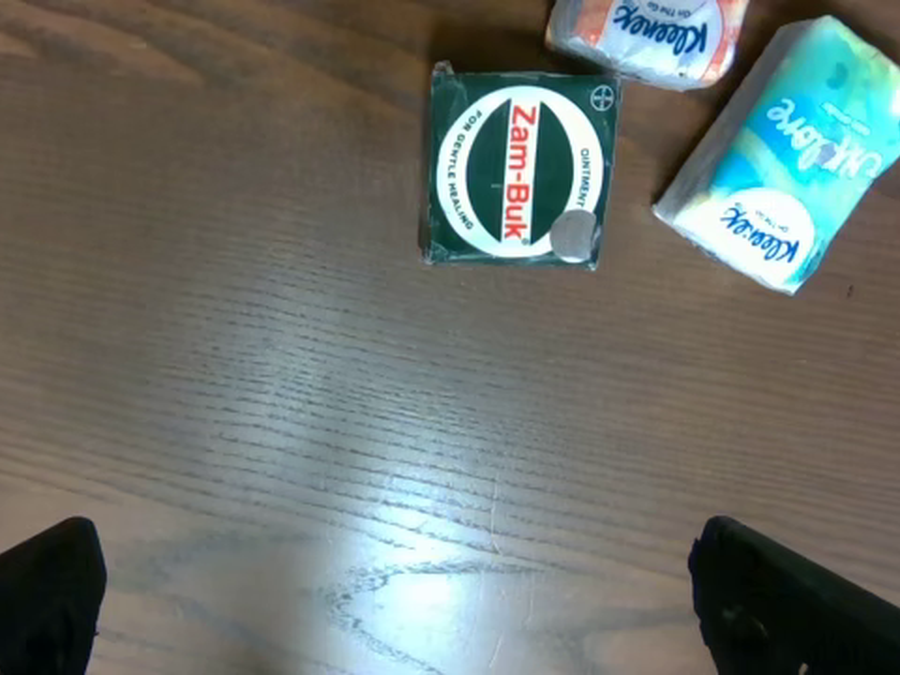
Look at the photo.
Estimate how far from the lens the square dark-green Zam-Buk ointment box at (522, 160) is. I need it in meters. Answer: It's 0.201 m away.
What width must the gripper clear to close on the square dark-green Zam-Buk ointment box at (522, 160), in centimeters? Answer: Around 5.9 cm, I'd say.
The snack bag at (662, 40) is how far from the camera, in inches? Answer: 7.3 in from the camera.
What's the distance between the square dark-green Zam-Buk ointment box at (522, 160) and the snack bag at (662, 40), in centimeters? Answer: Straight line: 5.4 cm.
